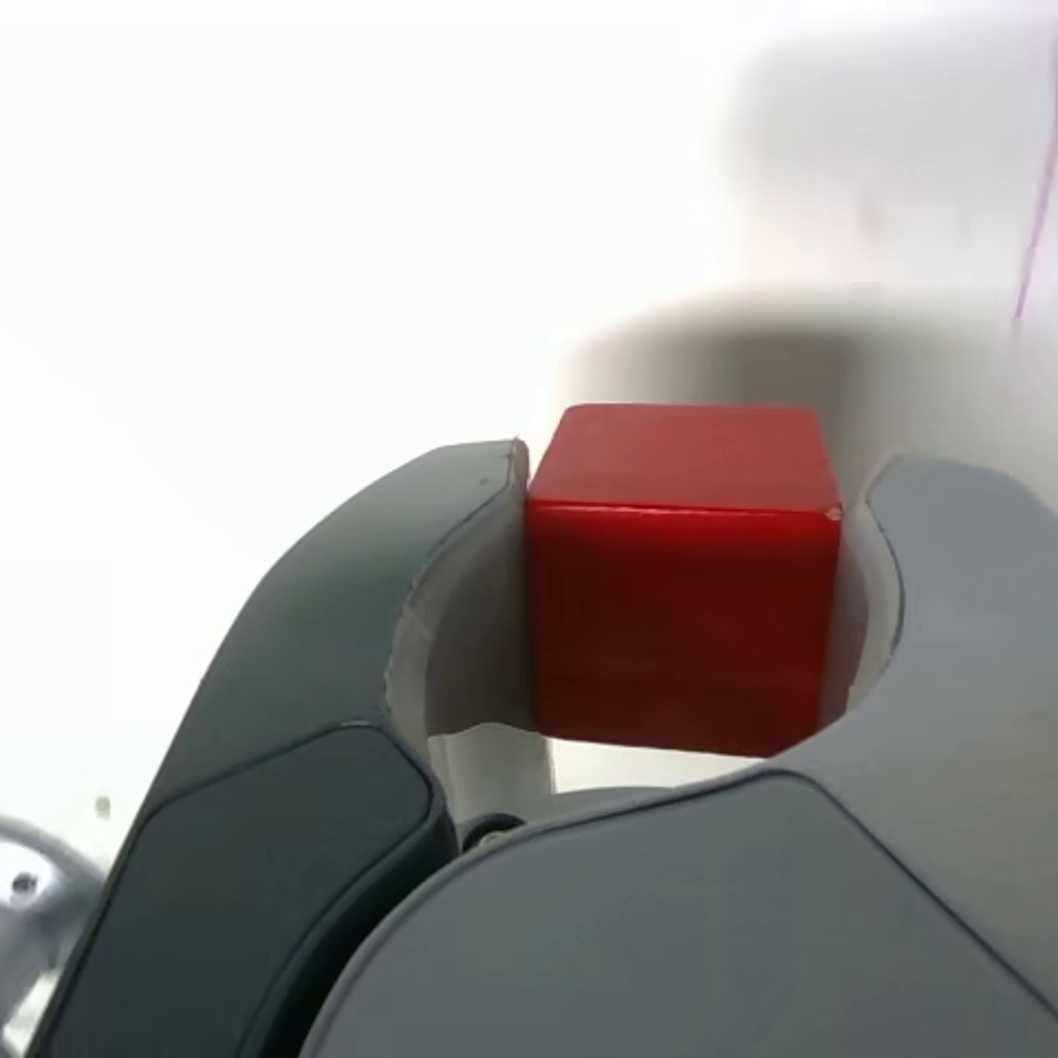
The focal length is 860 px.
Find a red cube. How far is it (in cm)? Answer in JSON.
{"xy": [682, 523], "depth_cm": 10.6}
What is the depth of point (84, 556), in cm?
31.0
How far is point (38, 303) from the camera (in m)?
0.260
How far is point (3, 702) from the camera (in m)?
0.361
